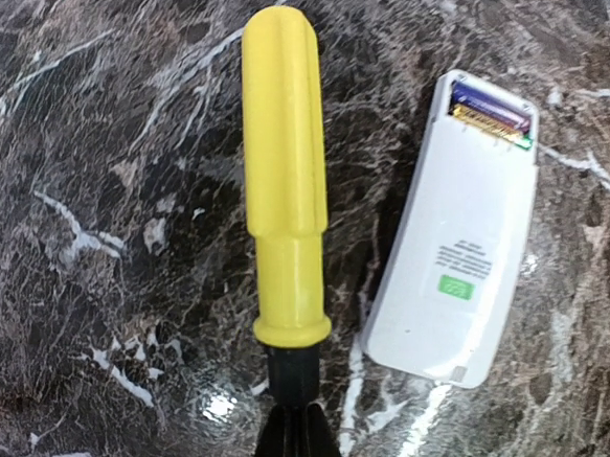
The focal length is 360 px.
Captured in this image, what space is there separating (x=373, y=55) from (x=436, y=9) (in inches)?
2.24

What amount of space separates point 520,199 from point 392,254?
0.063m

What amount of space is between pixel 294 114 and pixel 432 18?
0.153 metres

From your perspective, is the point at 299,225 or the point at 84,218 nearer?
the point at 299,225

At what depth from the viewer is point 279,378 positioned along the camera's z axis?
0.081 metres

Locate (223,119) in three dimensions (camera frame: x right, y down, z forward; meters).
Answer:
(-0.038, -0.051, 0.161)

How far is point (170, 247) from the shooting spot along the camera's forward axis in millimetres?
152

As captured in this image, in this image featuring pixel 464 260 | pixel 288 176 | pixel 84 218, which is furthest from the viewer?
pixel 84 218

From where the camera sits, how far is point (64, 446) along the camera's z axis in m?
0.137

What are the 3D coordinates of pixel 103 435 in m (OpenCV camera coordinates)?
(-0.100, 0.104, 0.139)

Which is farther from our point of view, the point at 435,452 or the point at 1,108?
the point at 1,108

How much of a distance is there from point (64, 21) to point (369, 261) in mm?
245

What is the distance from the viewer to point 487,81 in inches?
6.44

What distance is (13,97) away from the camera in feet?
0.551

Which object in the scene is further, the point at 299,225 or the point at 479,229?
the point at 479,229

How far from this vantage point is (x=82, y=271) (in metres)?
0.151

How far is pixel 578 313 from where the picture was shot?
14.5cm

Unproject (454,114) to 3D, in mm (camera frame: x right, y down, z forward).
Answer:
(67, -50, 145)

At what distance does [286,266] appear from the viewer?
0.077 metres

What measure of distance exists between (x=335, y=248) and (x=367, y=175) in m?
0.036

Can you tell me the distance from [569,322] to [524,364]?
0.111ft

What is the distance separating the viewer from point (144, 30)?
0.171 metres

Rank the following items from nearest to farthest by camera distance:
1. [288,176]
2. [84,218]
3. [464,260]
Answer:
[288,176] < [464,260] < [84,218]
